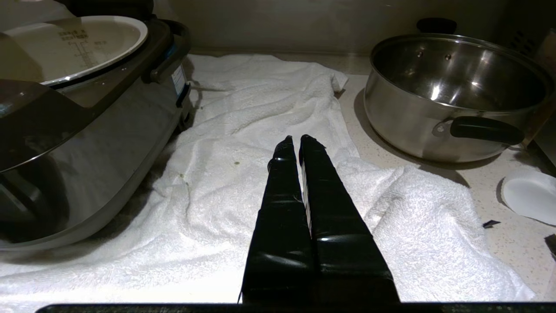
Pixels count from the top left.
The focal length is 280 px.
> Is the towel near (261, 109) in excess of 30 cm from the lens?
yep
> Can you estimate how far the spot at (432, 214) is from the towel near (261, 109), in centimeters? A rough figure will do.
30 cm
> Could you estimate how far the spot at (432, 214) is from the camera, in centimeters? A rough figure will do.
30 cm
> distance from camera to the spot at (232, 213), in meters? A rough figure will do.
0.34 m
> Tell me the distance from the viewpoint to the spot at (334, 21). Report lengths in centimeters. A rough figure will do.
59 cm
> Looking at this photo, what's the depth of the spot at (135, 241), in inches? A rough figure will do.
13 in
